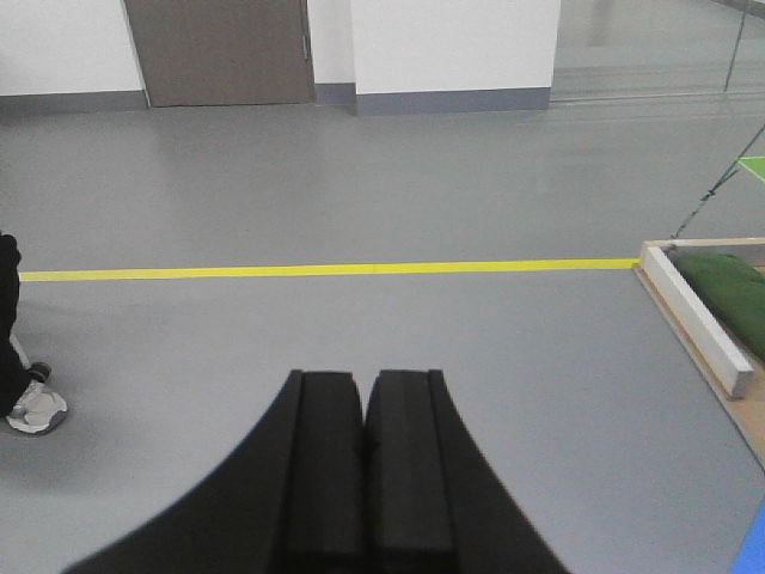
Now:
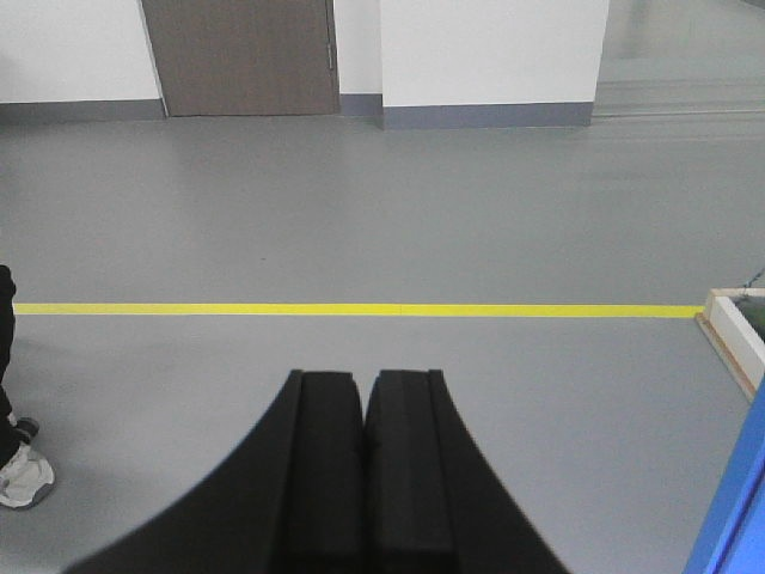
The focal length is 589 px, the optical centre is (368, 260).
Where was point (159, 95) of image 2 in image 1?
[142, 86]
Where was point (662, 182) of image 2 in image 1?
[611, 157]
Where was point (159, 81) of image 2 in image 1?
[142, 74]
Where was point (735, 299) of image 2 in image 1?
[665, 249]
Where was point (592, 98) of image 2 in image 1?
[549, 84]
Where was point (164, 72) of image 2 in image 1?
[146, 64]
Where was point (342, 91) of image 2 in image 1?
[317, 81]
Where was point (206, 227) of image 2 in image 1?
[192, 204]
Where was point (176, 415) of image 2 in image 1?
[174, 358]
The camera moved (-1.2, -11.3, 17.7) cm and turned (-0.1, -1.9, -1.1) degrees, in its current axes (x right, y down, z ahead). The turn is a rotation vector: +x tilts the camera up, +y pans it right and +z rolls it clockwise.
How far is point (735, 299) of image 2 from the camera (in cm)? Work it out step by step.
Same point in image 1: (665, 249)
Lens distortion: small
Corrected for the turn = (665, 249) rotated by (0.1, 1.9, 1.1) degrees = (690, 254)
Shift in x = 690 − 735 = -45 px
Pixels from centre = 690 − 368 = 322 px
Depth = (focal length × move right − pixels from centre × move ahead) / shift = (589 × (-1.2) − 322 × 17.7) / (-45) = (-706.8 − 5699.4) / (-45) = -6406.2 / (-45) = 142.4 cm
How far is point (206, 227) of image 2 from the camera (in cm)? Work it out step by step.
Same point in image 1: (192, 204)
Lens distortion: small
Corrected for the turn = (192, 204) rotated by (0.1, 1.9, 1.1) degrees = (214, 200)
Shift in y = 200 − 227 = -27 px
Pixels from centre = 200 − 260 = -60 px
Depth = (focal length × move down − pixels from centre × move ahead) / shift = (589 × (-11.3) − (-60) × 17.7) / (-27) = (-6655.7 − (-1062)) / (-27) = -5593.7 / (-27) = 207.2 cm
